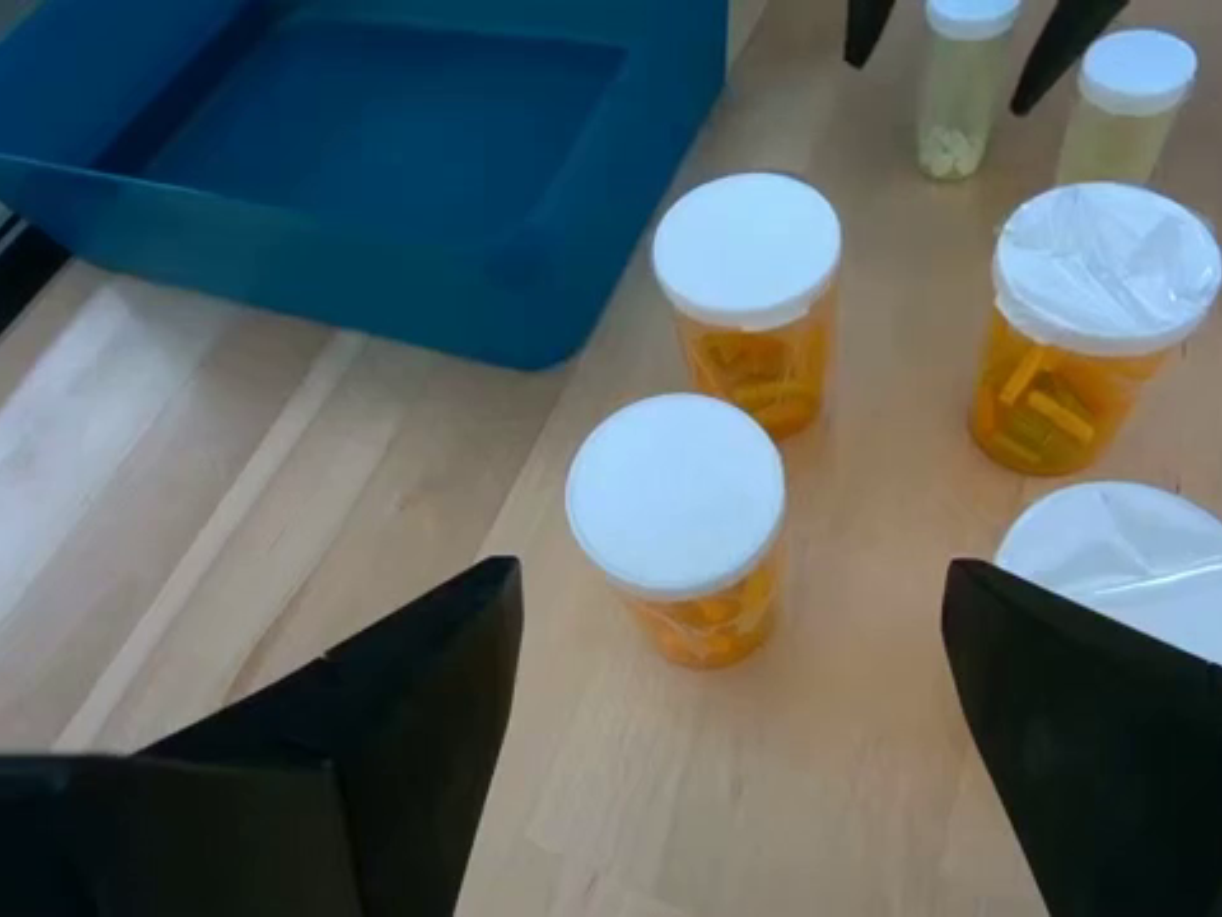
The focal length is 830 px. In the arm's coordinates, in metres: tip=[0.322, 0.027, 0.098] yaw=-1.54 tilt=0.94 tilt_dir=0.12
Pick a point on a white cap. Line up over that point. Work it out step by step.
White cap: pixel (744, 243)
Spot straight below the gripper: (753, 793)
Offset right in the image ~ 0.006 m
Offset up in the image ~ 0.111 m
Image right, in the arm's axes = (cos(yaw), sin(yaw)) = (cos(-1.54), sin(-1.54)) = (0.031, -1.000)
Image up, in the arm's axes = (-sin(yaw), cos(yaw)) = (1.000, 0.031)
Move = offset right * image right + offset up * image up = 0.006 * (0.031, -1.000) + 0.111 * (1.000, 0.031) = (0.111, -0.003) m
Target = tip + move = (0.322, 0.027) + (0.111, -0.003) = (0.433, 0.024) m
Length of the move = sqrt(0.111**2 + (-0.003)**2) = 0.111 m
Lined up already (within 0.02 m)? 0.111 >= 0.02, so no
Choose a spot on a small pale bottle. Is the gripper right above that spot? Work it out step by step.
Small pale bottle: pixel (1136, 80)
Spot straight below the gripper: (753, 793)
Offset right in the image ~ 0.112 m
Offset up in the image ~ 0.159 m
Image right, in the arm's axes = (cos(yaw), sin(yaw)) = (cos(-1.54), sin(-1.54)) = (0.031, -1.000)
Image up, in the arm's axes = (-sin(yaw), cos(yaw)) = (1.000, 0.031)
Move = offset right * image right + offset up * image up = 0.112 * (0.031, -1.000) + 0.159 * (1.000, 0.031) = (0.162, -0.107) m
Target = tip + move = (0.322, 0.027) + (0.162, -0.107) = (0.484, -0.080) m
Length of the move = sqrt(0.162**2 + (-0.107)**2) = 0.194 m
Lined up (within 0.02 m)? 0.194 >= 0.02, so no
